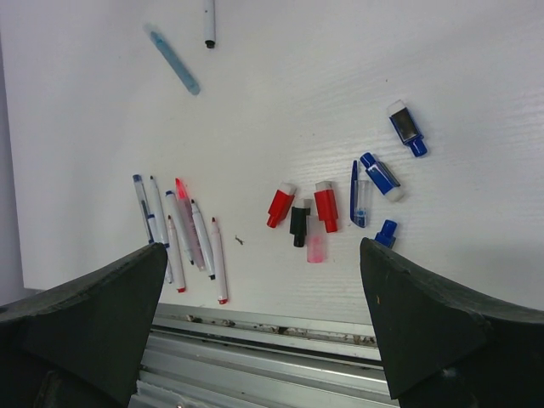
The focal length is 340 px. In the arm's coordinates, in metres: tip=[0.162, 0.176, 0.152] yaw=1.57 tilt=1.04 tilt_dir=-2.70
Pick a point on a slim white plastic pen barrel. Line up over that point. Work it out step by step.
Slim white plastic pen barrel: pixel (216, 235)
Spot straight below the gripper: (369, 233)
Offset right in the image ≈ -0.158 m
Offset up in the image ≈ -0.006 m
Image right, in the arm's axes = (cos(yaw), sin(yaw)) = (cos(1.57), sin(1.57)) = (0.001, 1.000)
Image up, in the arm's axes = (-sin(yaw), cos(yaw)) = (-1.000, 0.001)
Move = offset right × image right + offset up × image up = -0.158 × (0.001, 1.000) + (-0.006) × (-1.000, 0.001) = (0.006, -0.158) m
Target = tip + move = (0.162, 0.176) + (0.006, -0.158) = (0.168, 0.018) m
Distance to move = √(0.006² + (-0.158)²) = 0.158 m
Lined up before the move (within 0.02 m)? 0.158 ≥ 0.02, so no
